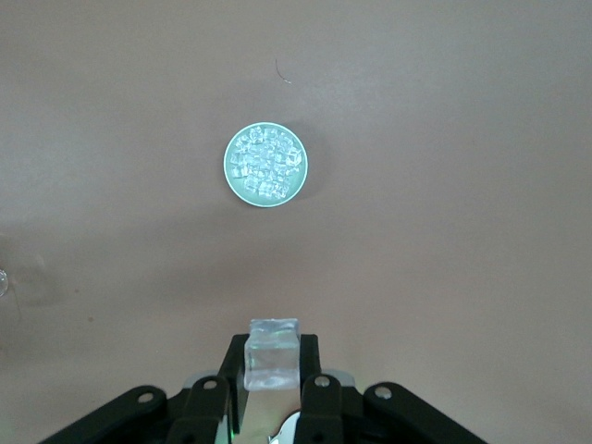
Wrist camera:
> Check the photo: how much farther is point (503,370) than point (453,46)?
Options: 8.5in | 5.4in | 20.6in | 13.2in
5.4in
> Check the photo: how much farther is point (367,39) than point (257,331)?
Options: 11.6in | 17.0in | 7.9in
17.0in
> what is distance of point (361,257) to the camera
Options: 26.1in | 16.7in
26.1in
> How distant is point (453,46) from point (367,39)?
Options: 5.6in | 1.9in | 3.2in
5.6in
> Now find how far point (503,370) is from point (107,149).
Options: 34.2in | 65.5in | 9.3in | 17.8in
34.2in
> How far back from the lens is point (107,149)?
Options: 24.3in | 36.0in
24.3in
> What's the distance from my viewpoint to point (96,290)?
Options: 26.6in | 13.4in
26.6in
